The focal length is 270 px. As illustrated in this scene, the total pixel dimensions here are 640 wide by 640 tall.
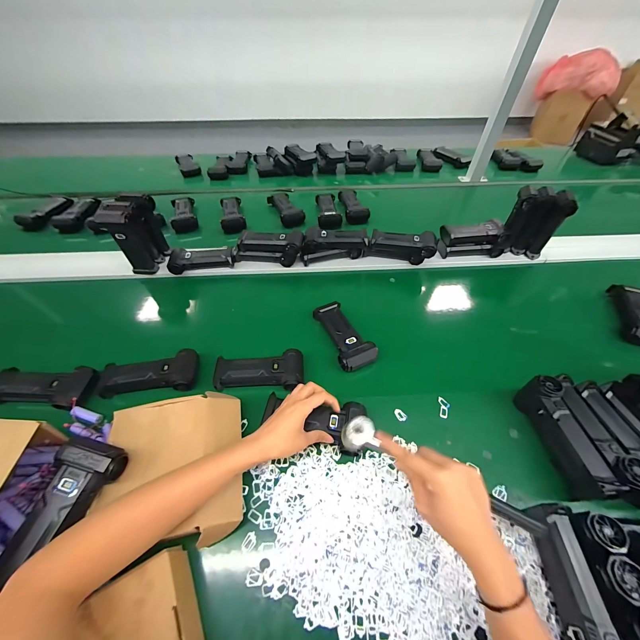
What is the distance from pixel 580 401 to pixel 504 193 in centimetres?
101.4

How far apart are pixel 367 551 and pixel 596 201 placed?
1.71 m

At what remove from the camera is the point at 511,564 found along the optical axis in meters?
0.26

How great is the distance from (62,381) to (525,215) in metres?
1.03

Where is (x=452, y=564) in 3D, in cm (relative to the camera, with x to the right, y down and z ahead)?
(15.8, 29.2, 32.9)

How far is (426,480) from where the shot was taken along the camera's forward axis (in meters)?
0.30

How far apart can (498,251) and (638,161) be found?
1.24 metres

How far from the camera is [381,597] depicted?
12.32 inches

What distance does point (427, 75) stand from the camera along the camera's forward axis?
1782mm

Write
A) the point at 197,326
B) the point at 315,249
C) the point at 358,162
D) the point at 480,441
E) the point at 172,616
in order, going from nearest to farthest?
1. the point at 172,616
2. the point at 480,441
3. the point at 315,249
4. the point at 197,326
5. the point at 358,162

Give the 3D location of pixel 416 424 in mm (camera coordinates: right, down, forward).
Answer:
(156, 168, 441)

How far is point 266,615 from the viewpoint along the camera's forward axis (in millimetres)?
307

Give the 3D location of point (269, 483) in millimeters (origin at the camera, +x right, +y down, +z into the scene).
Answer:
(-71, 230, 386)

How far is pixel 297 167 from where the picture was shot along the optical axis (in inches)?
41.72

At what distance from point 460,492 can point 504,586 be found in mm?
76

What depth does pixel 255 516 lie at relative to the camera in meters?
0.36

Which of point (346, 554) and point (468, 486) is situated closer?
point (468, 486)

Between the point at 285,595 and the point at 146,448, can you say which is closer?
the point at 285,595

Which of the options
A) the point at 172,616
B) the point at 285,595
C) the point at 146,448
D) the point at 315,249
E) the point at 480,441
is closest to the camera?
the point at 172,616

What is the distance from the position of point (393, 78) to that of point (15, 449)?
2802 mm

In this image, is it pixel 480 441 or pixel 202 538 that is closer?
pixel 202 538

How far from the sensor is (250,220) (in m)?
0.96

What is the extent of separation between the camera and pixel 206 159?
3.551 feet
